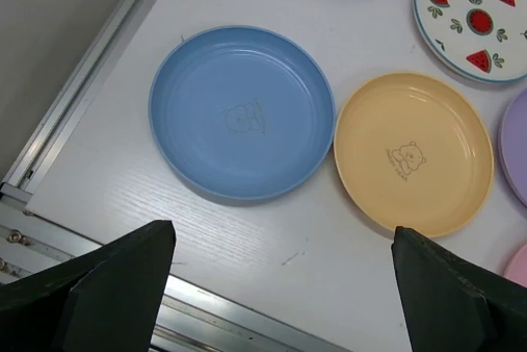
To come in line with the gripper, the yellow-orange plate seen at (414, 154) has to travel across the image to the left.
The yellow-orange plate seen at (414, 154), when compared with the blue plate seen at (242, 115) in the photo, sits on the right.
